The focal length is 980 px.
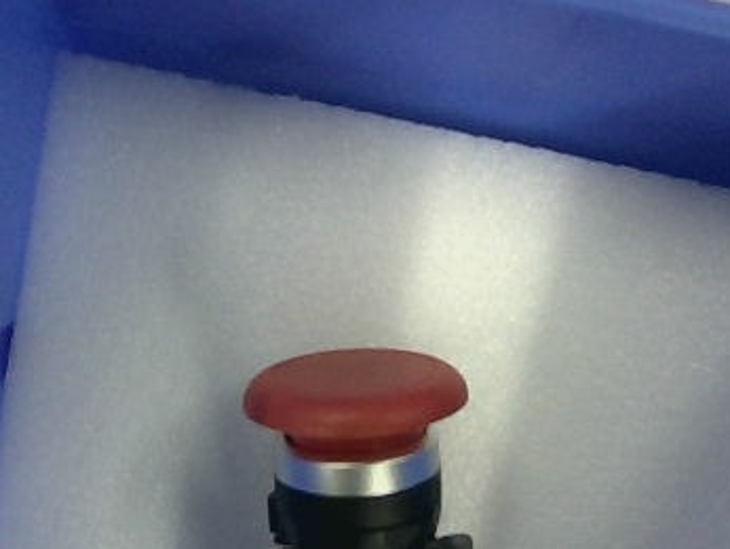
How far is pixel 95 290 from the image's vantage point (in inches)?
7.48

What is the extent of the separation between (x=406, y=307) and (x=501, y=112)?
41 millimetres

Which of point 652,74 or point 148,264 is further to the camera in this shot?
point 148,264

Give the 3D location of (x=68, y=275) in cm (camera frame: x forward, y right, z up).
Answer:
(18.9, -5.8, 0.0)

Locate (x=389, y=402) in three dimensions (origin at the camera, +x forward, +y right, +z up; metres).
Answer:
(0.162, 0.004, -0.021)

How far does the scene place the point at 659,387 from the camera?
0.646ft

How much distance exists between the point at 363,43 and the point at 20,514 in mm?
114

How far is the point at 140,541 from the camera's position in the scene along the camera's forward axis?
196mm

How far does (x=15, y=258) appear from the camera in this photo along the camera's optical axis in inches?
7.12

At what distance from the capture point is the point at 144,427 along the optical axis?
0.634 feet

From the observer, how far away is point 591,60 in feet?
0.536

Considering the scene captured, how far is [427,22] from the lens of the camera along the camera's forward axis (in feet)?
0.528

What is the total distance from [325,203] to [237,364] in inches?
1.43

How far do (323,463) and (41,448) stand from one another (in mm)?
66

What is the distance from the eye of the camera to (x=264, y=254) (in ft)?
0.629

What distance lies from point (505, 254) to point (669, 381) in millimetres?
42

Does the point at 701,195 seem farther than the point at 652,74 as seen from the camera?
Yes

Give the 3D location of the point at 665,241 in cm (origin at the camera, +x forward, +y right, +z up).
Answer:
(19.4, 5.9, 0.6)

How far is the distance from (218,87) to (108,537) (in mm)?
92

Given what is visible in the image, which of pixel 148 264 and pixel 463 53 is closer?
pixel 463 53

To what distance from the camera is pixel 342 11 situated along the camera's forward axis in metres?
0.161
